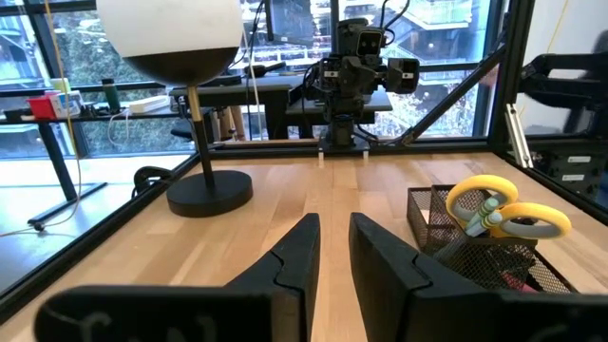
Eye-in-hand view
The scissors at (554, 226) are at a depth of 21.0 centimetres.
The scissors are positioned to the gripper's right.
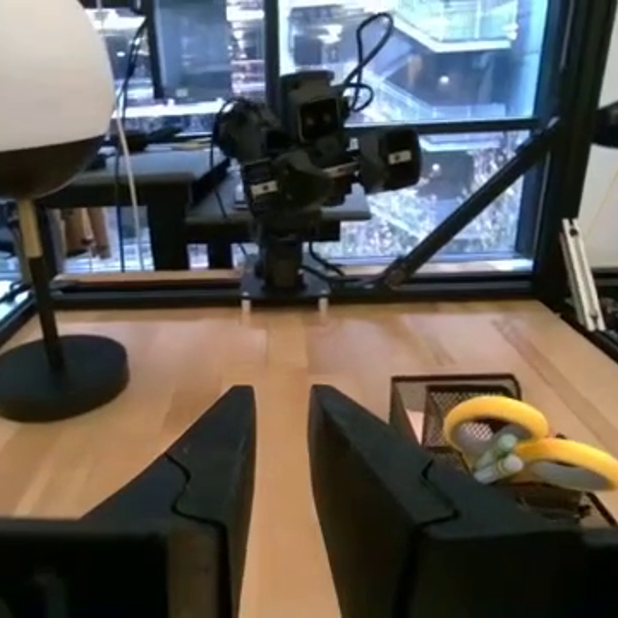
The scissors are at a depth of 25.1 centimetres.
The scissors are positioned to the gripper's right.
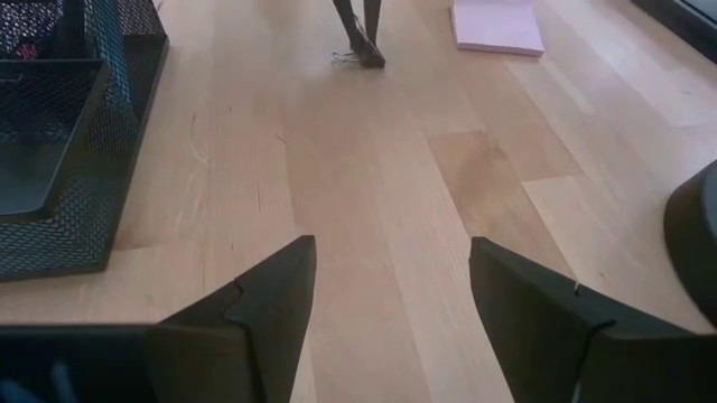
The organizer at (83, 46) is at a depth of 19.9 centimetres.
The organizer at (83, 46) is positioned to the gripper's left.
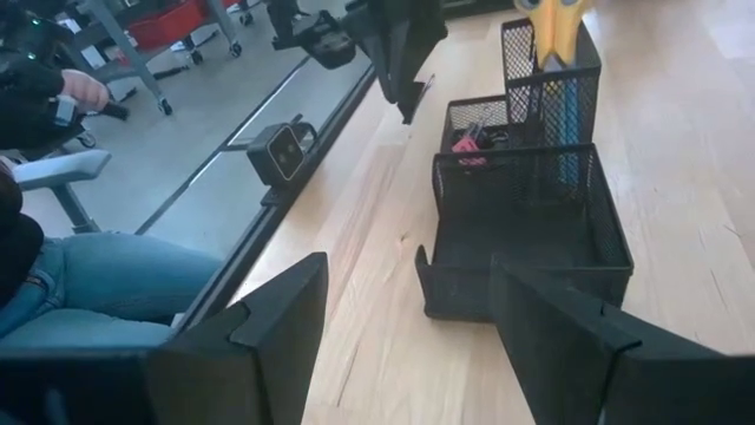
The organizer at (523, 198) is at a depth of 27.1 centimetres.
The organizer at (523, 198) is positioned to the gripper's right.
